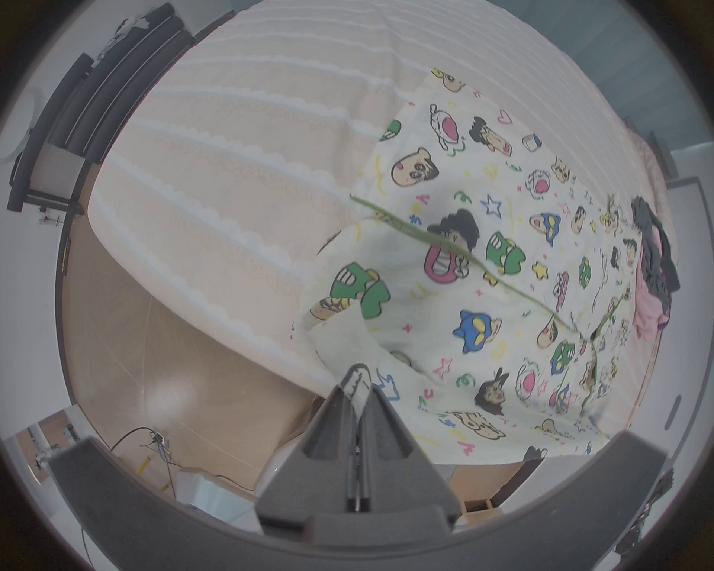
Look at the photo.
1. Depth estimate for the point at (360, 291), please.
I'd estimate 159 millimeters.
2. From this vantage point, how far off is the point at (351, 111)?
Depth: 158 millimeters.
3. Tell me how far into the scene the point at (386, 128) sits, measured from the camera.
Estimated at 160 millimeters.
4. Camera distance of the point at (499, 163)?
Around 163 millimeters.
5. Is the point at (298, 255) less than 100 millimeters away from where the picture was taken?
nope
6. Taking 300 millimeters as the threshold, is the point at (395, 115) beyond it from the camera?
nope
